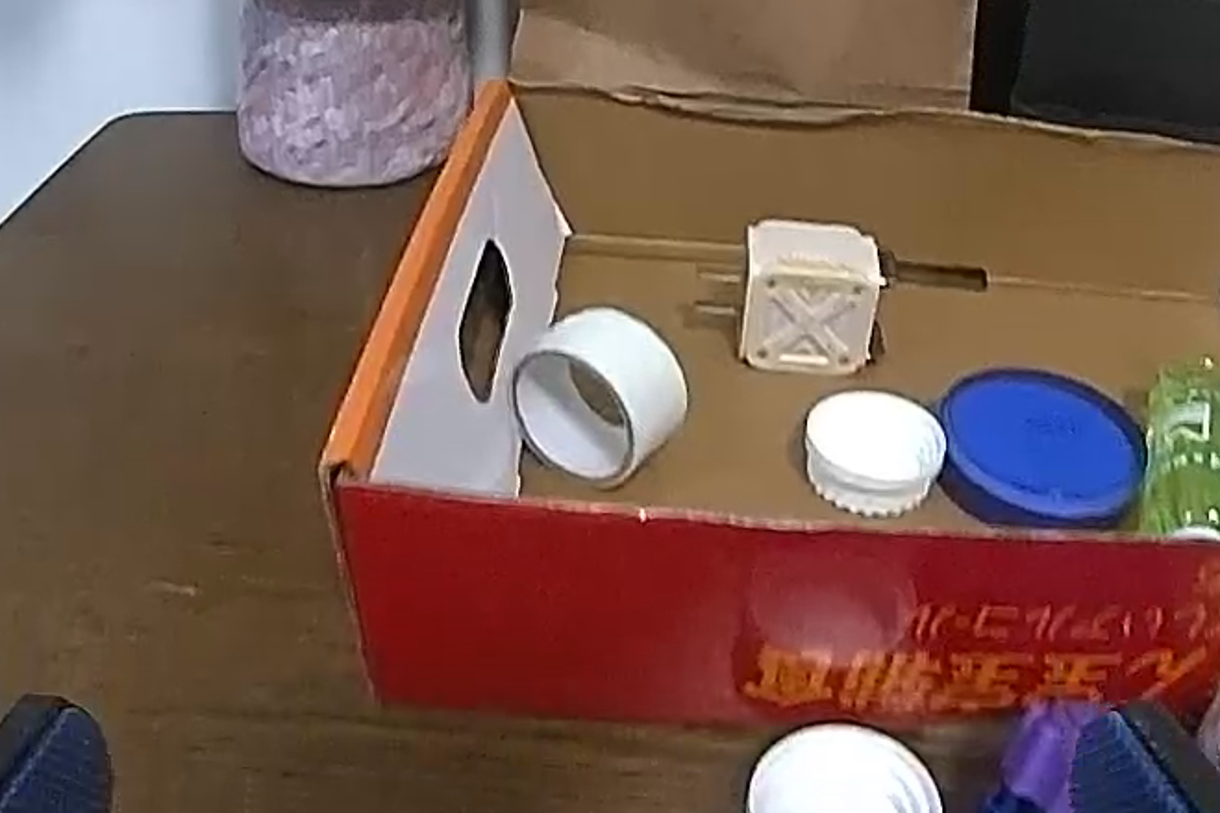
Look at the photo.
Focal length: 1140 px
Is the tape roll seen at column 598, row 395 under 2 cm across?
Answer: no
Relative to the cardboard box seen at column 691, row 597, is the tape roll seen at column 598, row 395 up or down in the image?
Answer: up
